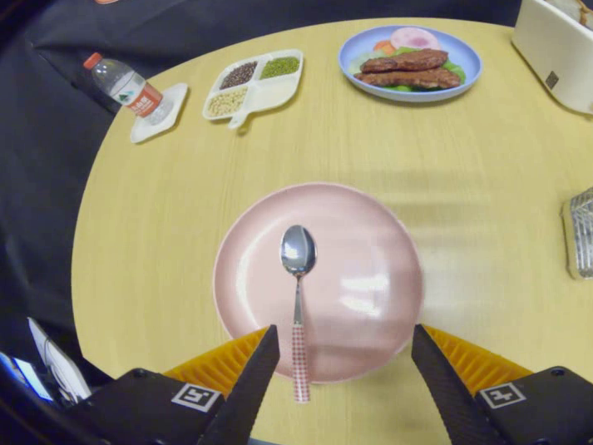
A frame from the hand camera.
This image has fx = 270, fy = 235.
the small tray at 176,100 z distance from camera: 43 centimeters
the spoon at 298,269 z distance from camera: 26 centimeters
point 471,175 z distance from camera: 24 centimeters
